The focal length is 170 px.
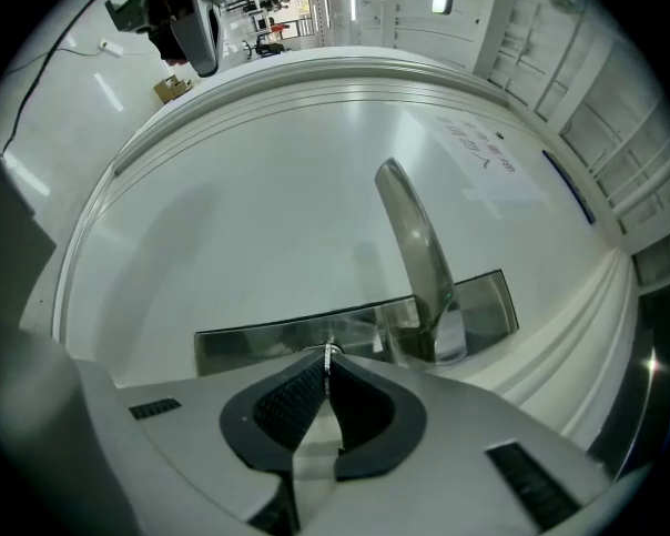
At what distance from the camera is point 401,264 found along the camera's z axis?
15.7 centimetres

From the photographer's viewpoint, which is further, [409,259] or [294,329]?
[294,329]

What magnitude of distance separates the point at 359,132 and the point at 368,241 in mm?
214

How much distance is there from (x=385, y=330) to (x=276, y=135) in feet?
1.13

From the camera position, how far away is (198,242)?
0.18m

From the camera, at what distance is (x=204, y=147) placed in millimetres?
265

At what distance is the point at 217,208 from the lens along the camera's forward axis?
196mm

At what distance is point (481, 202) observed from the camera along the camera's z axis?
0.18 meters

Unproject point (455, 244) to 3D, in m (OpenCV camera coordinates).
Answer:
(0.134, -0.026, 0.162)

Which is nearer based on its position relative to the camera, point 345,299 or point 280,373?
point 280,373

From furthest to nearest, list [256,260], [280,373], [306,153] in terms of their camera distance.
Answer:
1. [306,153]
2. [256,260]
3. [280,373]

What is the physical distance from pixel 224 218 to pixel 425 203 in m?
0.25

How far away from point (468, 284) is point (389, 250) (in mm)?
90

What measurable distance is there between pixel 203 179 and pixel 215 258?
0.565 ft

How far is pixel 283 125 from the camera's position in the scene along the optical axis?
26.0 cm

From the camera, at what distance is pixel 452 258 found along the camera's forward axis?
6.18 inches

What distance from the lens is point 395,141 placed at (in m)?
0.23

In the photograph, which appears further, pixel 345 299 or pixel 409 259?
pixel 345 299

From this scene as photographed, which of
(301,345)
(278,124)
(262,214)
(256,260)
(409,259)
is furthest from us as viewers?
(278,124)

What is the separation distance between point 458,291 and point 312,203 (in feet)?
0.60

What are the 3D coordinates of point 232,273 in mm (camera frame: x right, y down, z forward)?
(-109, 6, 162)

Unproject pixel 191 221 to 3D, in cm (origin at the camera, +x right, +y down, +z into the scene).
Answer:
(-20.5, -6.7, 19.2)

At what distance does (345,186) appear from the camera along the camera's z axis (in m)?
0.19
